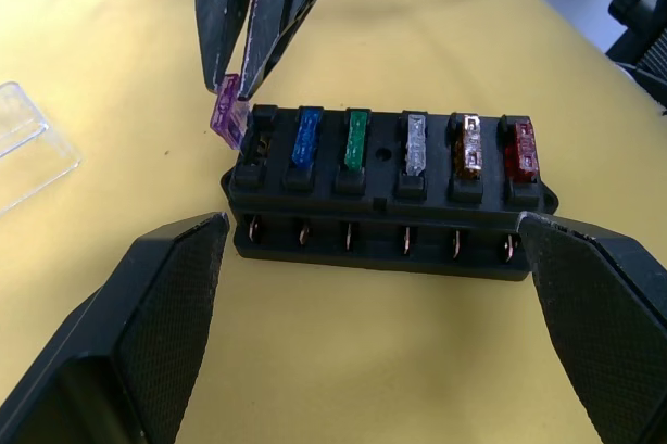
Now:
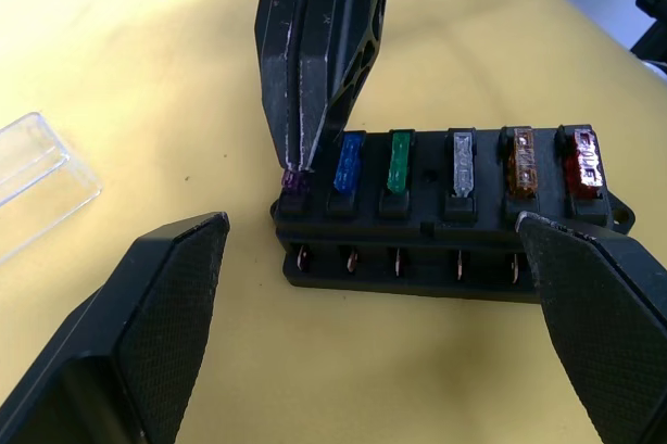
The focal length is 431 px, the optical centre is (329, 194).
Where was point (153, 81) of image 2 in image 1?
[135, 59]
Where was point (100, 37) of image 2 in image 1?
[81, 13]
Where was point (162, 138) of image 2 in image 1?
[142, 113]
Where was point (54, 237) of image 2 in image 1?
[30, 206]
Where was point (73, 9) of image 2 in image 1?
out of view
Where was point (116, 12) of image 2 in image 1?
out of view
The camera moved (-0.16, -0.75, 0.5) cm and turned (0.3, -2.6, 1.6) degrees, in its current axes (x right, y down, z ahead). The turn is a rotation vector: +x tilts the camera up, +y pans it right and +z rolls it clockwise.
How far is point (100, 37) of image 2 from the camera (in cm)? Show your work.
In image 1: (81, 13)
Lens distortion: small
Corrected for the turn = (81, 13) rotated by (-0.3, 2.6, -1.6) degrees = (102, 27)
Disparity in y = 27 - 37 = -10 px
Pixels from centre = 27 - 194 = -167 px
Depth = (focal length · move down - pixels from centre · move ahead) / disparity = (431 · (-0.75) - (-167) · 0.5) / (-10) = (-323.25 - (-83.5)) / (-10) = -239.75 / (-10) = 24.0 cm
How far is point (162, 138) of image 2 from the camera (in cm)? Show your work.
In image 1: (142, 113)
Lens distortion: small
Corrected for the turn = (142, 113) rotated by (-0.3, 2.6, -1.6) degrees = (163, 122)
Disparity in y = 122 - 138 = -16 px
Pixels from centre = 122 - 194 = -72 px
Depth = (focal length · move down - pixels from centre · move ahead) / disparity = (431 · (-0.75) - (-72) · 0.5) / (-16) = (-323.25 - (-36)) / (-16) = -287.25 / (-16) = 18.0 cm
